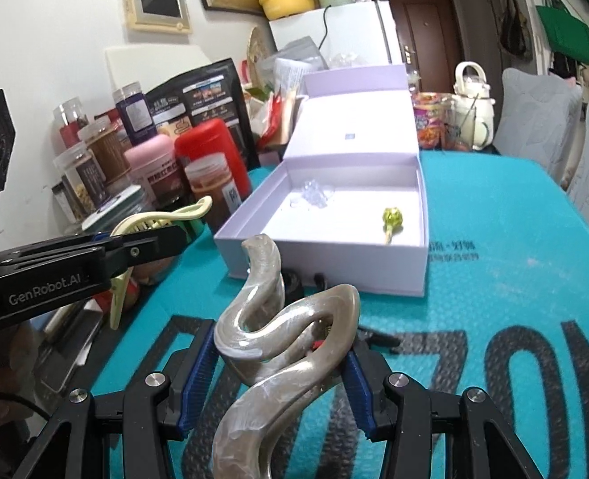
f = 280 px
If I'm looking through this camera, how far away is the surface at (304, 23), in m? 0.870 m
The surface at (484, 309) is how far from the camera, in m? 0.204 m
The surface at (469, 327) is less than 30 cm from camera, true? yes
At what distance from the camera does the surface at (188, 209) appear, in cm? 17.3 cm
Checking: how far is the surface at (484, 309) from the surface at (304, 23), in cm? 116.4 cm
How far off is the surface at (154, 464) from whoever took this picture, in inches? 1.5 in
